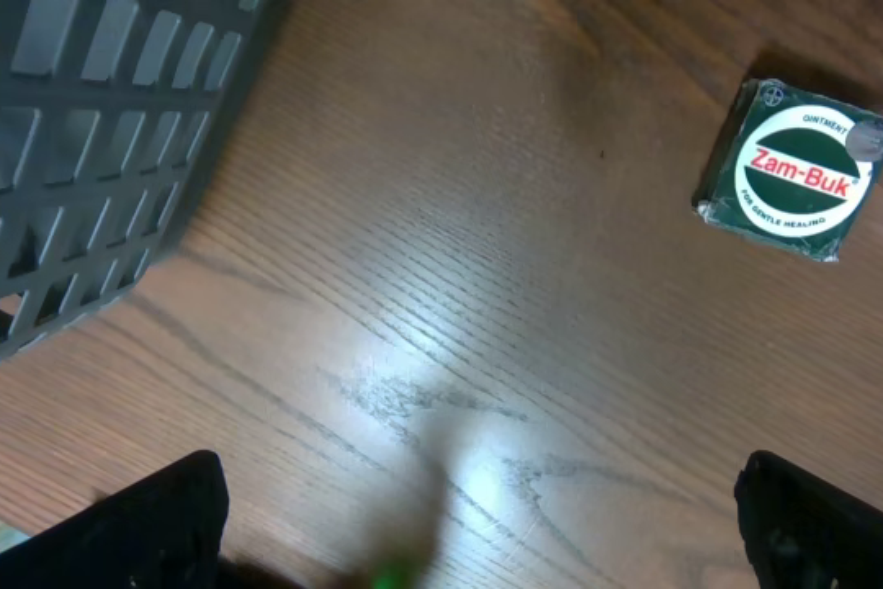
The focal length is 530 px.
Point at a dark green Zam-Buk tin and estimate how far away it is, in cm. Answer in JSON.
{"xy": [797, 162], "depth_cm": 22.8}
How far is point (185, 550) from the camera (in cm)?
8.7
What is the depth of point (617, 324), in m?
0.28
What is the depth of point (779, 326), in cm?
27.1
